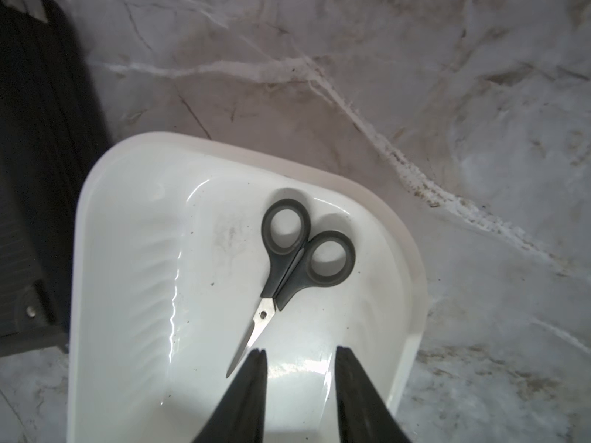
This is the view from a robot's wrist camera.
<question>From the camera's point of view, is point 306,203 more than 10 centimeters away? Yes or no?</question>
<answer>Yes</answer>
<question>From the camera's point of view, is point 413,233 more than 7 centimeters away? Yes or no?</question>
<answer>Yes</answer>
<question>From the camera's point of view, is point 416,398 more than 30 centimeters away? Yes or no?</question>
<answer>No</answer>
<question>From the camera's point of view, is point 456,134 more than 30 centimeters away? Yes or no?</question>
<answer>No</answer>
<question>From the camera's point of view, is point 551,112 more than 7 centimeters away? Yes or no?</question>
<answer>Yes</answer>
